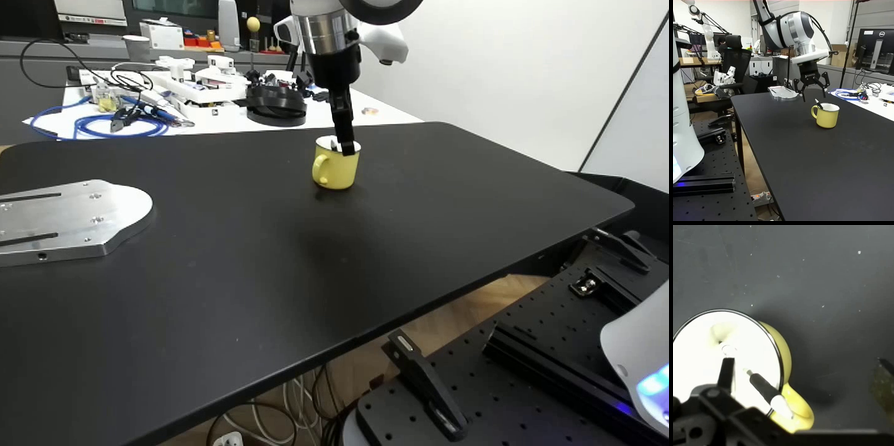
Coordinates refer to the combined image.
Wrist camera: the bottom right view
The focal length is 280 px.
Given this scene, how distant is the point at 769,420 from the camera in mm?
93

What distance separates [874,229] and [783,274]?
9.3 cm

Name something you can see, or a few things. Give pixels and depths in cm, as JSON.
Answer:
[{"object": "pen", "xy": [764, 387], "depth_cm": 19.5}]

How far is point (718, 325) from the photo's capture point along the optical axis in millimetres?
253

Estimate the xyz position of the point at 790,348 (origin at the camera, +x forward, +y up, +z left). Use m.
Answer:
(0.286, -0.013, -0.007)

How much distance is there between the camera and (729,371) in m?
0.136

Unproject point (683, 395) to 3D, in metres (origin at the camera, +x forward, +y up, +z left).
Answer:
(0.214, -0.047, 0.079)

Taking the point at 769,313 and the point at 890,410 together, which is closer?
the point at 890,410

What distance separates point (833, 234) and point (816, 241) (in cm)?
1.8

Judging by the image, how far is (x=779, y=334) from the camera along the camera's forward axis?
28.0 centimetres

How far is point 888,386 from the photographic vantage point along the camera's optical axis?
14.7 cm

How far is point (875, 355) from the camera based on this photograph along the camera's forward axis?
0.273m

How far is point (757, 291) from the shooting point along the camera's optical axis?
0.951 ft

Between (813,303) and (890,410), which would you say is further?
(813,303)

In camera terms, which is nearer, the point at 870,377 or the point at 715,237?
the point at 870,377

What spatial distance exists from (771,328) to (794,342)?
29mm

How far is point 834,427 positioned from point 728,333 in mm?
139

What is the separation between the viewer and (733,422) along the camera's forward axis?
9.0cm
